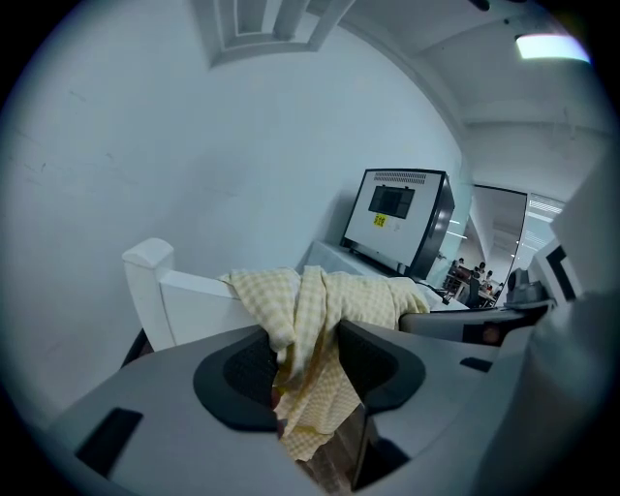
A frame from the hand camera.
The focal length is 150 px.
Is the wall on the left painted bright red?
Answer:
No, it's a pale bluish white.
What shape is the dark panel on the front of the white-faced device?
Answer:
The dark panel is rectangular.
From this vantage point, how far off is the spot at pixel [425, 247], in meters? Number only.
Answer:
0.492
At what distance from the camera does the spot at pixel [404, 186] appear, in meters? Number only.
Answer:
0.545
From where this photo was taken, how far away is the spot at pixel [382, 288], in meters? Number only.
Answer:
0.115
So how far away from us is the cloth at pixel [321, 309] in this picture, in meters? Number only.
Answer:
0.088
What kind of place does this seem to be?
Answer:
It looks like an indoor office or lab space, with pale walls and people visible in the background.
